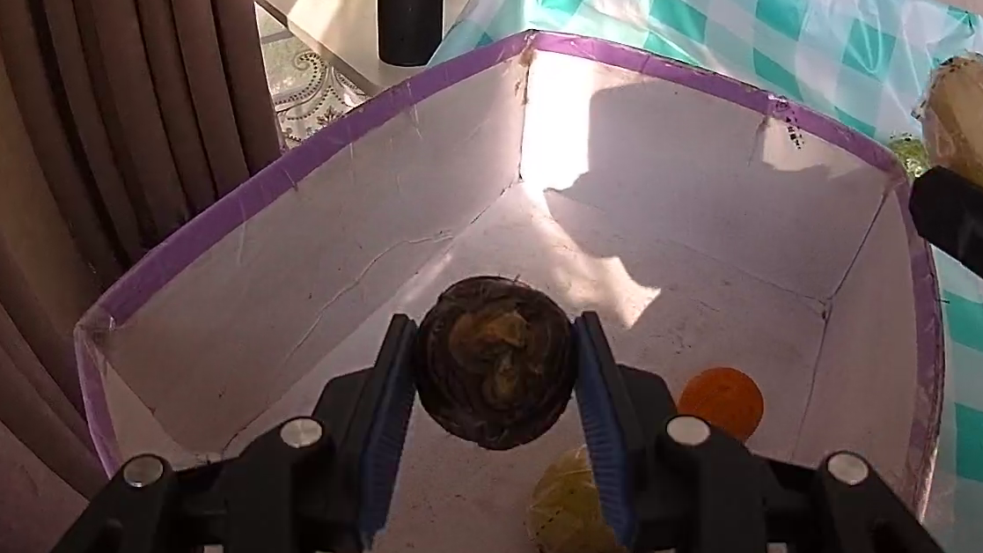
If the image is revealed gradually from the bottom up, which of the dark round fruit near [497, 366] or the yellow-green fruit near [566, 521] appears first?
The yellow-green fruit.
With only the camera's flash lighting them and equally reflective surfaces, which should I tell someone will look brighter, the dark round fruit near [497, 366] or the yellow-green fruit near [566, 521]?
The dark round fruit.
